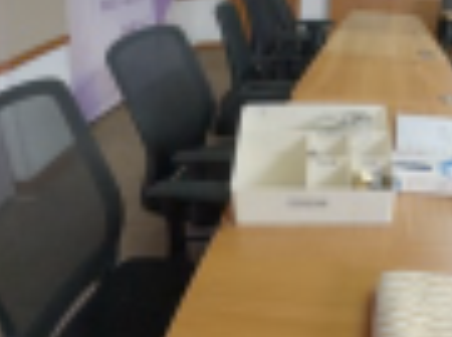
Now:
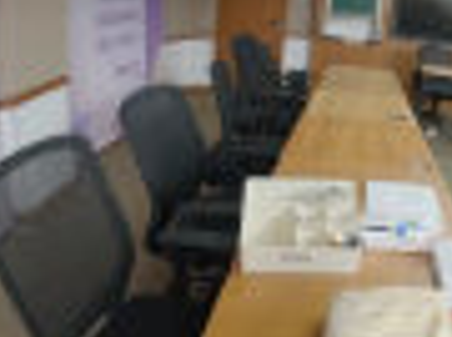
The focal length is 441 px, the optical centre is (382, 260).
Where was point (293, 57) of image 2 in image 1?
[310, 8]
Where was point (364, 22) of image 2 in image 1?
out of view
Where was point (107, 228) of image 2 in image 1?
[89, 184]
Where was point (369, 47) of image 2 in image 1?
out of view
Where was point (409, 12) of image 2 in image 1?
out of view
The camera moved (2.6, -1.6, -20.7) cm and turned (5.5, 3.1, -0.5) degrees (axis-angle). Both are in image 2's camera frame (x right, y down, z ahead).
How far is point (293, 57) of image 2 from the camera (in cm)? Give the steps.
Match in image 1: (310, 8)
Lens distortion: too large to triangulate
Depth by eye ≈ 544.8 cm
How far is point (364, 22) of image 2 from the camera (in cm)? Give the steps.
Match in image 1: out of view, so can't triangulate
Depth by eye ≈ 519.7 cm
